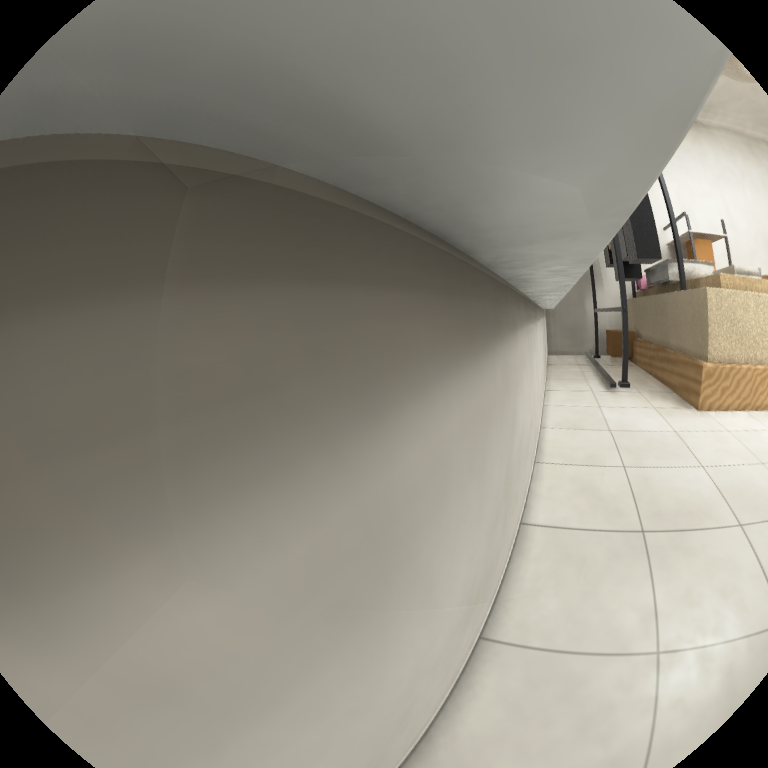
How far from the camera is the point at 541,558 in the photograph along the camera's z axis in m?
0.428

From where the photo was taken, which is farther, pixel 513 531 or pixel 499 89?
pixel 513 531

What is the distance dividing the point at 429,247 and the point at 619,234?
2.310 metres

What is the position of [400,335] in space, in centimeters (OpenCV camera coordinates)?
(0.5, -1.4, 8.0)

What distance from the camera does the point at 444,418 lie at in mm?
110

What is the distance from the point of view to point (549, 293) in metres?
0.424

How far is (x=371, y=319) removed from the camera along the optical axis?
2.70 inches

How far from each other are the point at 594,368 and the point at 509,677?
2315mm

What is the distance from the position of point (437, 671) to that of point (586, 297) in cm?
320.8

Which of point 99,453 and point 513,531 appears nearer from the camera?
point 99,453

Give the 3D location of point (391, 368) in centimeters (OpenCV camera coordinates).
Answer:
(0.2, -0.4, 7.6)

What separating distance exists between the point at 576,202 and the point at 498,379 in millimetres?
154

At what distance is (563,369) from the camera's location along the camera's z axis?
1994 mm

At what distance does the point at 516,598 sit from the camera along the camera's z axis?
356mm

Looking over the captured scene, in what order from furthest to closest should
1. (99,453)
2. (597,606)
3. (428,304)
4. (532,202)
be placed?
(597,606) → (428,304) → (532,202) → (99,453)

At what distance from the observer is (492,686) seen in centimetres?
21.0

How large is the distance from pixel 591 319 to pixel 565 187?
3.189 meters

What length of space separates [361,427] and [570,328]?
3.201 m

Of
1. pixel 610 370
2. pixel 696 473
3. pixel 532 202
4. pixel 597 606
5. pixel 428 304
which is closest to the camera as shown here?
pixel 532 202

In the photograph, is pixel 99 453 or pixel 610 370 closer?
pixel 99 453

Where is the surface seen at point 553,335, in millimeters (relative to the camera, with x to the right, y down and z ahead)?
(1783, -510, 2661)

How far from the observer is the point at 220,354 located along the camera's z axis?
37 millimetres

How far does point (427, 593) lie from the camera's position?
0.106 meters
